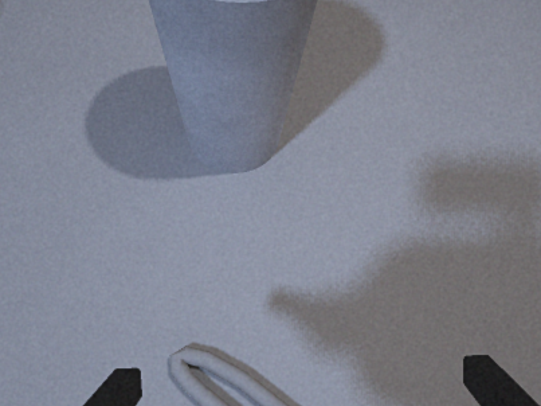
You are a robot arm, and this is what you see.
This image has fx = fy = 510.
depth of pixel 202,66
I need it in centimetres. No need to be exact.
roughly 19 cm
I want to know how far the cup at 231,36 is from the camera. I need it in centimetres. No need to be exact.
roughly 17 cm
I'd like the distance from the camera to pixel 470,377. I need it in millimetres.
roughly 112 mm
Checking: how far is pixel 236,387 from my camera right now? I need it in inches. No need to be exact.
roughly 8 in
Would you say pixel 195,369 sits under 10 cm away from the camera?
no
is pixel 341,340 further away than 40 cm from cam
no
